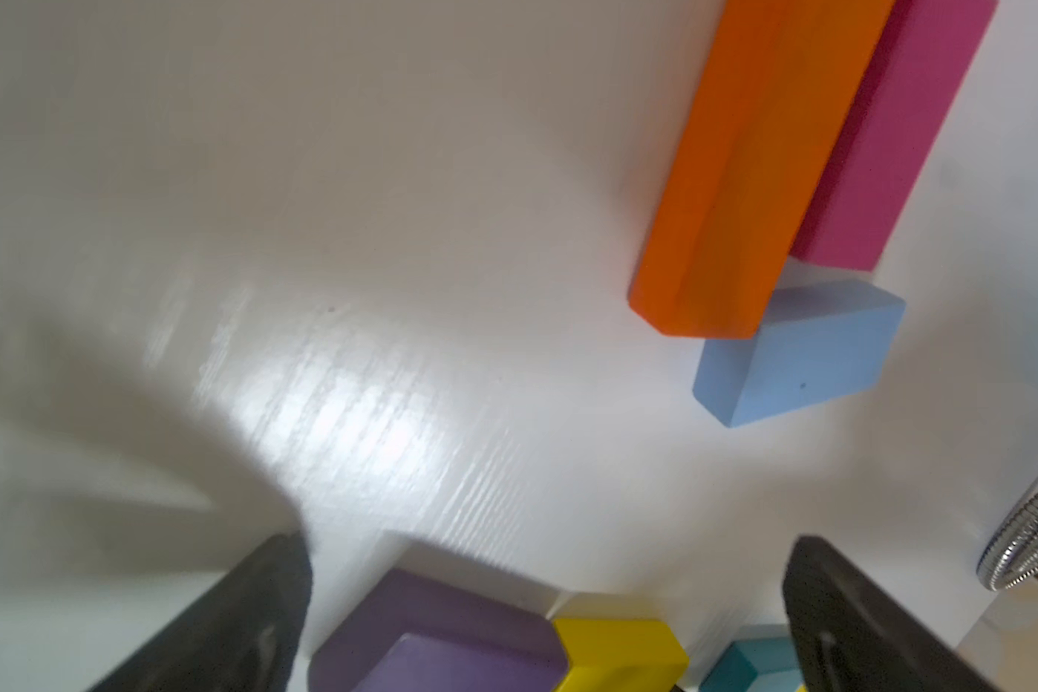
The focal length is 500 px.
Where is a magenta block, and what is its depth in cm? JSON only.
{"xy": [943, 11], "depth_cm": 10.0}
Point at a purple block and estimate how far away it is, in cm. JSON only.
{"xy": [433, 658], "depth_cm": 10.8}
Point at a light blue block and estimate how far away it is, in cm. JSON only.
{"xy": [814, 354], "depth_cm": 12.9}
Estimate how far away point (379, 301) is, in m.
0.09
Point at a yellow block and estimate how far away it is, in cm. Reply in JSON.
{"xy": [626, 655], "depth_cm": 15.1}
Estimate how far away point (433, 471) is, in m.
0.10
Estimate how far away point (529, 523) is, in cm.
12.6
